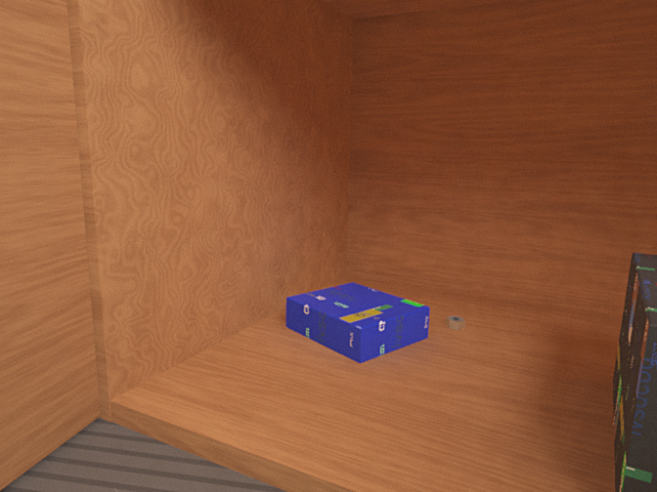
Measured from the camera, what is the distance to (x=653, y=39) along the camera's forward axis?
38.3cm

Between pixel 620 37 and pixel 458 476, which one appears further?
pixel 620 37

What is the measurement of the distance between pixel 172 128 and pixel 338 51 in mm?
237

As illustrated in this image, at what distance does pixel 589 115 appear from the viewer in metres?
0.411

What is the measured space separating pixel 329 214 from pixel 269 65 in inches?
6.52

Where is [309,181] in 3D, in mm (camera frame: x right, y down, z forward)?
(-17, -59, 441)

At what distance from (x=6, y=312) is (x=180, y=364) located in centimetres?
12.4

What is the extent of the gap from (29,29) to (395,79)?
340 millimetres

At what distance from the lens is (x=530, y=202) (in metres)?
0.443

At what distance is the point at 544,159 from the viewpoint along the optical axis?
0.432 metres

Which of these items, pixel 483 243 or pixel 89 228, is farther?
pixel 483 243

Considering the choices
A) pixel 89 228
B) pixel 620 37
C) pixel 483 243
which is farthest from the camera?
pixel 483 243

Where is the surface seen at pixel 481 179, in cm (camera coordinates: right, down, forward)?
(14.2, -6.2, 45.8)

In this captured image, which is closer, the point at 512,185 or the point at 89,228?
the point at 89,228

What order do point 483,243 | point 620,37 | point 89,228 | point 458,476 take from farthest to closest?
point 483,243 → point 620,37 → point 89,228 → point 458,476

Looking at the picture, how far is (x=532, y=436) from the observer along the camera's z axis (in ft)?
0.801

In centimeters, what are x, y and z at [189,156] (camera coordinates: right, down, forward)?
(-8.6, -5.6, 30.0)

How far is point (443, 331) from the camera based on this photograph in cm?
38.0

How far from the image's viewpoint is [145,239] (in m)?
0.276

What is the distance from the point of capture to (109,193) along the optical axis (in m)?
0.251

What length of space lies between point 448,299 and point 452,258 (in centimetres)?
4.5

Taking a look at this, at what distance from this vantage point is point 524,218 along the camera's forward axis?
44.7 centimetres

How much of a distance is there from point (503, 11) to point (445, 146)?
0.404ft
